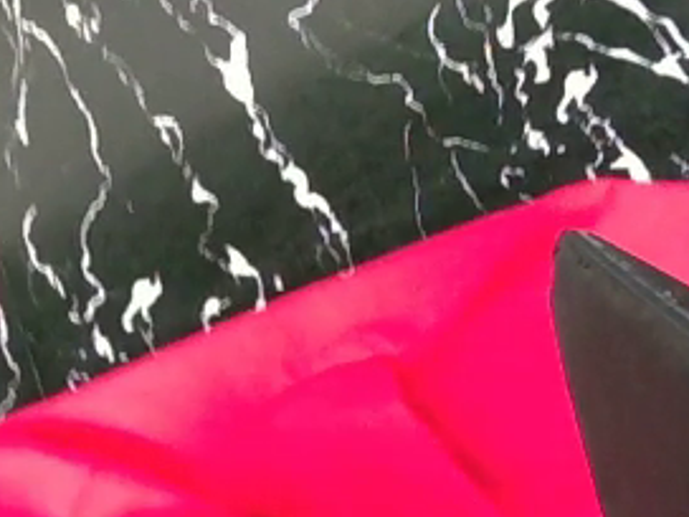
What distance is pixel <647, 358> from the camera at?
4.6 in or so.
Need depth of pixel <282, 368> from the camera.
I'd say 15.0 in.
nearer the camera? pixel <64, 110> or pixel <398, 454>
Pixel <398, 454> is closer to the camera.
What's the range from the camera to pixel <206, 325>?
It's 15.6 in away.
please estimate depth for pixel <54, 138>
Looks like 16.5 in.
